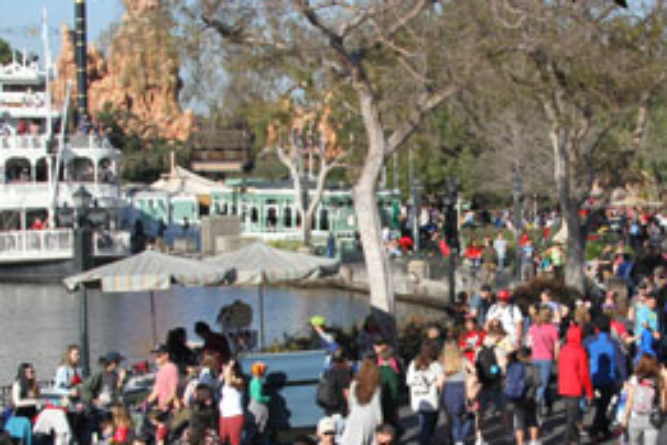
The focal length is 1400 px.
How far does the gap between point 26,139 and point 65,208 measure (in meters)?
3.68

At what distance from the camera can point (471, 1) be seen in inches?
1047

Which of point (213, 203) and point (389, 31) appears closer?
point (389, 31)

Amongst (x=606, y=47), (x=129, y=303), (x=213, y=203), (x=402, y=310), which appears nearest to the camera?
(x=606, y=47)

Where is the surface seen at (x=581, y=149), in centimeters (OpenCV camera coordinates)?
(553, -164, 3107)

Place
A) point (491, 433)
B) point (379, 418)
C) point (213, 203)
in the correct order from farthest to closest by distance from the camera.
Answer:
point (213, 203) → point (491, 433) → point (379, 418)

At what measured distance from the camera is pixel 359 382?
13.2 m

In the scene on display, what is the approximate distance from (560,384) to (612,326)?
3.16 meters

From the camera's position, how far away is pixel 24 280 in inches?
2454

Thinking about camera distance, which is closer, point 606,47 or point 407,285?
point 606,47

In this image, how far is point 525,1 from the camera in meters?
26.0

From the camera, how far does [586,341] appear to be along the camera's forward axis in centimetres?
1619

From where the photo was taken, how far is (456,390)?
15102 millimetres

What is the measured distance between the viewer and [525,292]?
27550 millimetres

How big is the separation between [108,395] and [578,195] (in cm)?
1638

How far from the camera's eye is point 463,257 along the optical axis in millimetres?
44409

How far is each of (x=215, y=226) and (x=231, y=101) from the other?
101 feet

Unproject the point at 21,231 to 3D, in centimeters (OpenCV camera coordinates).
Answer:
(-1356, 46, 6307)

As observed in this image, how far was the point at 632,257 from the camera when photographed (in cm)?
3564

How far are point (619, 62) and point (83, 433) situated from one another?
54.5ft

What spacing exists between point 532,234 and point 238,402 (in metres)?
31.3

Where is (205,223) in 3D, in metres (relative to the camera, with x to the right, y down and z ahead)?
(-5.32, 0.09, 59.69)

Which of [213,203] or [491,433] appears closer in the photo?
[491,433]
